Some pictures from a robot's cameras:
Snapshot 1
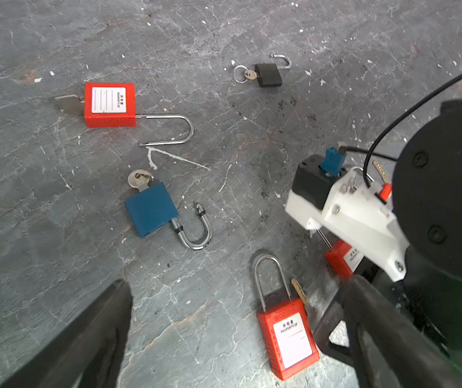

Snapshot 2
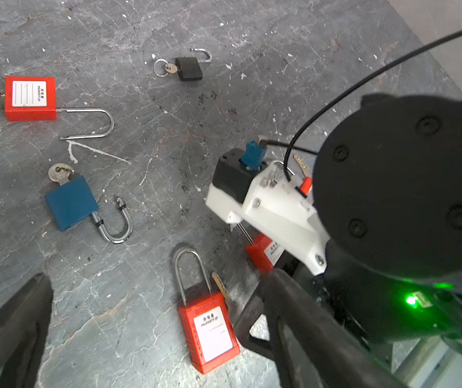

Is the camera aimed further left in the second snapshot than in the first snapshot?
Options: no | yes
no
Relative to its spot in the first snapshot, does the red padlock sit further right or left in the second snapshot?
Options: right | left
left
